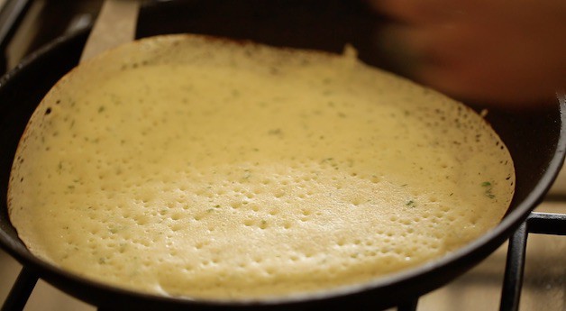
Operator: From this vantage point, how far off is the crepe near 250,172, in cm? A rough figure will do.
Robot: 43 centimeters
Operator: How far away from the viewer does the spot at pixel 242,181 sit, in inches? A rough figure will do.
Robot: 17 inches
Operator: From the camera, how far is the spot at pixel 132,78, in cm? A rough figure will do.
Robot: 48 centimeters
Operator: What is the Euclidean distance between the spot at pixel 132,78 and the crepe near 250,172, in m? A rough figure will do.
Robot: 0.09 meters
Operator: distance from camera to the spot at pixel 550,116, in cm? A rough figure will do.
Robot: 41 centimeters
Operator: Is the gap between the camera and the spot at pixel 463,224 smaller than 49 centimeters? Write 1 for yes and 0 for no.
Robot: 1
